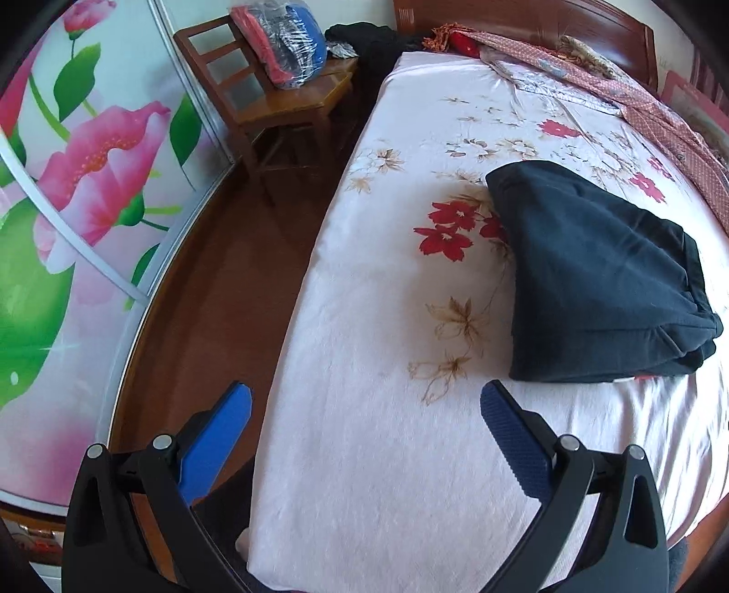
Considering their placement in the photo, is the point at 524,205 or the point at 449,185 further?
the point at 449,185

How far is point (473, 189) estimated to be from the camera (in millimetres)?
317

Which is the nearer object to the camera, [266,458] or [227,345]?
[266,458]

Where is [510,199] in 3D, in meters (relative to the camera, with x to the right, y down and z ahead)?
(0.139, -0.102, 0.227)

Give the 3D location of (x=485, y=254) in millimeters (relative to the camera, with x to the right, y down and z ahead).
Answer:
(126, -54, 267)

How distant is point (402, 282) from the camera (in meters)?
0.265

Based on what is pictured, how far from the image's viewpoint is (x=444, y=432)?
0.196 m

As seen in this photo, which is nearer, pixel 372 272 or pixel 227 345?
pixel 372 272

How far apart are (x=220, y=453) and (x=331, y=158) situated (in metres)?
0.906

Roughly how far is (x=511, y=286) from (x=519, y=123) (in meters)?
0.425

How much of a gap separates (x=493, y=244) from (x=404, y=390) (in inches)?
7.06

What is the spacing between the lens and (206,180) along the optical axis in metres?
1.036

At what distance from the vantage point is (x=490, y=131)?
396mm

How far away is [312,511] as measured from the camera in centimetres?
17.9

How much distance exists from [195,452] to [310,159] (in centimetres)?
101.4

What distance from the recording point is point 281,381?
235 millimetres

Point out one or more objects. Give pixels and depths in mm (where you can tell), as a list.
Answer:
- flowered wardrobe door [82,191]
- wooden headboard [523,17]
- wooden chair [282,101]: 737 mm
- white floral bedsheet [386,319]: 249 mm

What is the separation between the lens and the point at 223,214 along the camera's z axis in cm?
115.6
